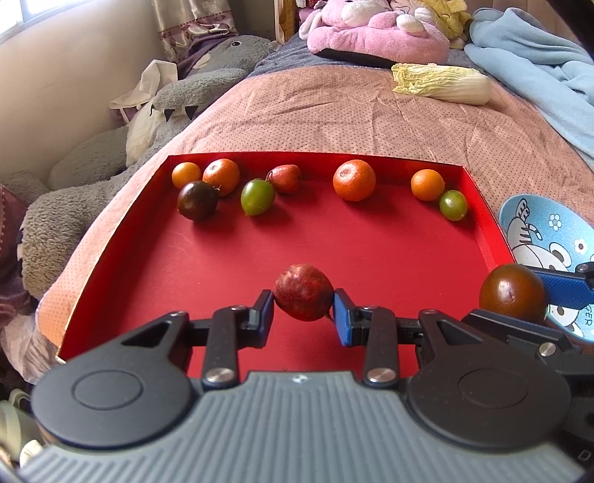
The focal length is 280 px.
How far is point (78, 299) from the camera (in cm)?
14.9
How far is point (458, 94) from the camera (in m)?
0.427
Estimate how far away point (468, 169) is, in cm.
30.6
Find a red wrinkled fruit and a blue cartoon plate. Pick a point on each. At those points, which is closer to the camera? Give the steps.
Red wrinkled fruit: at (304, 292), depth ≈ 14.4 cm
Blue cartoon plate: at (537, 230), depth ≈ 24.3 cm
Depths: 14.4 < 24.3
Answer: red wrinkled fruit
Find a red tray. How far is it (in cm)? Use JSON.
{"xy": [390, 249], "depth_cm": 22.9}
